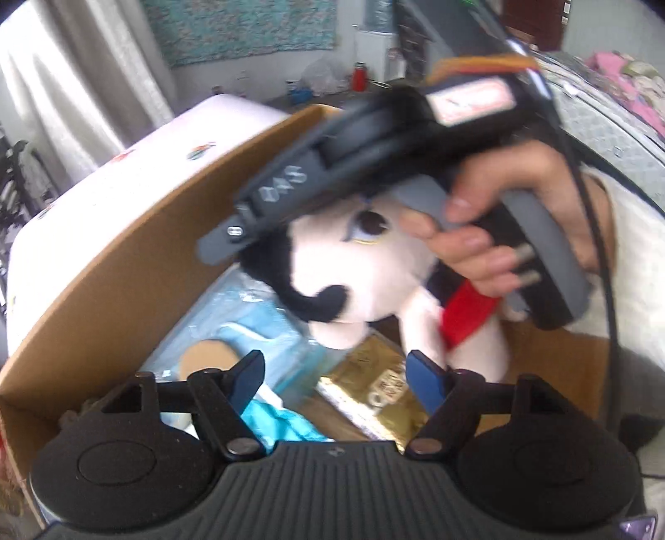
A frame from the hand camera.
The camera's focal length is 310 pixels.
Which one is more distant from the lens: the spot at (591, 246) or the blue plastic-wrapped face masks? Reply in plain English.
Of the spot at (591, 246) and the blue plastic-wrapped face masks, the more remote from the camera is the blue plastic-wrapped face masks.
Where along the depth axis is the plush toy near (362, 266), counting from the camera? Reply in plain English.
Along the camera's viewing axis, the plush toy near (362, 266) is 7.0 inches out.
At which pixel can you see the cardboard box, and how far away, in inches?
(125, 266), 6.9 inches
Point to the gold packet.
(374, 391)
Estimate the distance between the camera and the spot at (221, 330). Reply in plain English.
The distance between the lens and the spot at (221, 330) is 9.0 inches.
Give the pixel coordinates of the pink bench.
I can't tell, because I don't see any pink bench.
